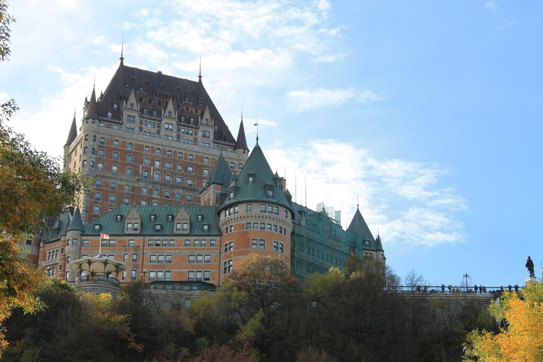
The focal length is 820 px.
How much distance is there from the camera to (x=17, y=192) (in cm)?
3170

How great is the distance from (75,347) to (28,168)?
4914 centimetres

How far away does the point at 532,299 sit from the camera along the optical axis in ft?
235

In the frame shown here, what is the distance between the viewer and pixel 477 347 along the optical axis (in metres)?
67.1

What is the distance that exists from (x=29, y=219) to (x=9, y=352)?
49470mm

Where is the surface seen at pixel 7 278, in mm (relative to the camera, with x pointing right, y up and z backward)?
(-10262, -3788, -31906)

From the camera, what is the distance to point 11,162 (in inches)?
1280

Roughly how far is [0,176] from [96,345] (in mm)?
51189

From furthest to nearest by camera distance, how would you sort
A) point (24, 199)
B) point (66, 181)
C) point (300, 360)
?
1. point (300, 360)
2. point (66, 181)
3. point (24, 199)

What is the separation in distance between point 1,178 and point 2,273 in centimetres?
366

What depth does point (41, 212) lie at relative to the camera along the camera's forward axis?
36.8m

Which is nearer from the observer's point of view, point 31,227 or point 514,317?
point 31,227

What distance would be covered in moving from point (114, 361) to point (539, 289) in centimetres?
4040

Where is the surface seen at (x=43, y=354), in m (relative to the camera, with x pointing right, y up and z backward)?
(-21.75, -16.56, -78.50)

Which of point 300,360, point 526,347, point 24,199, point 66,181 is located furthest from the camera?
point 300,360

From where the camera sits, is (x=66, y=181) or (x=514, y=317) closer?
(x=66, y=181)

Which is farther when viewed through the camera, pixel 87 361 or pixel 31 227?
pixel 87 361

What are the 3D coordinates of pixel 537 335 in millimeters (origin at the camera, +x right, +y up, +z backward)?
(20252, -11752, -62594)

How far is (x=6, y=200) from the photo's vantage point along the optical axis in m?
31.8

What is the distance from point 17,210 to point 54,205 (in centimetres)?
375

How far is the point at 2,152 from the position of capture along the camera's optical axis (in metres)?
32.2

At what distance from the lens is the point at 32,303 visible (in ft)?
112

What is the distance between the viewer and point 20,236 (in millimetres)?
33688
